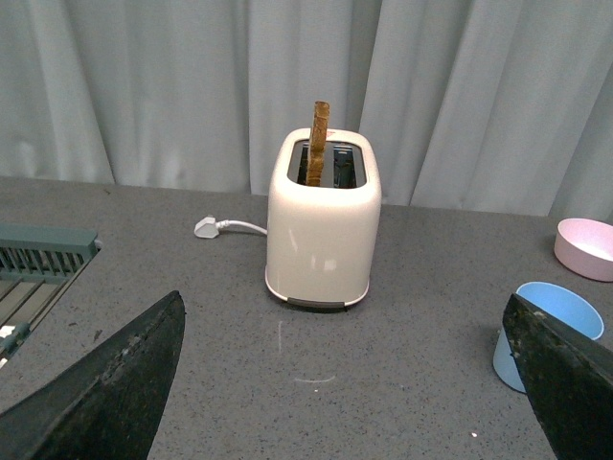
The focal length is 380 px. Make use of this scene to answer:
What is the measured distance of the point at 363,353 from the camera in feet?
1.43

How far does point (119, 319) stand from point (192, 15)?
17.90 inches

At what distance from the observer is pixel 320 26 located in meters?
0.57

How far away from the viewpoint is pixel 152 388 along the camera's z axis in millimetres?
83

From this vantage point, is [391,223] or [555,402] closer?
[555,402]

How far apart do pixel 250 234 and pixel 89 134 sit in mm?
359

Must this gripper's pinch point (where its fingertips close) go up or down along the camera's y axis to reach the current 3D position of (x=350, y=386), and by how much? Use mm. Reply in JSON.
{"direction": "down", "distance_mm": 137}

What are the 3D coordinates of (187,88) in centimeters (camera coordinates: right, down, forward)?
(-20.0, -24.7, 64.1)

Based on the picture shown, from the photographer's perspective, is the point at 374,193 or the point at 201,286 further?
the point at 201,286

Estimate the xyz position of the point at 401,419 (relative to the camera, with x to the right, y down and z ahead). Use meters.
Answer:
(0.094, 0.180, 0.372)

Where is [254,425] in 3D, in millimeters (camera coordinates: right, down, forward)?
(-49, 179, 359)

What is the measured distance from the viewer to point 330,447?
34.6cm

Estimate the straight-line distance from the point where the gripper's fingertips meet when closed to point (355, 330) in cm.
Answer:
37.7

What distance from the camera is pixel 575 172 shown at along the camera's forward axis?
687 mm

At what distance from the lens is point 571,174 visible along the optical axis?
690 mm

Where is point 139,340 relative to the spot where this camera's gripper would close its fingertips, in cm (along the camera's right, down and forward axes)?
(-4.3, 0.0, -2.4)

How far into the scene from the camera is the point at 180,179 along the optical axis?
0.74 meters

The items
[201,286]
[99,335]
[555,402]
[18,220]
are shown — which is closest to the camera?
[555,402]

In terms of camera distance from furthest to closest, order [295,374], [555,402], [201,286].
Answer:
[201,286]
[295,374]
[555,402]

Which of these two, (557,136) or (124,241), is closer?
(124,241)

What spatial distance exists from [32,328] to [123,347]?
494mm

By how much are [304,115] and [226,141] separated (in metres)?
0.15

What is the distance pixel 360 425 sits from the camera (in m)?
0.36

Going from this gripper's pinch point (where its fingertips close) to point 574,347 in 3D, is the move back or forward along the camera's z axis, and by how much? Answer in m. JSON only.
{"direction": "back", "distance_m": 0.024}

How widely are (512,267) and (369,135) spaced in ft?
1.03

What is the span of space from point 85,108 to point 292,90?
363 mm

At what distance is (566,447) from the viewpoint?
0.08 m
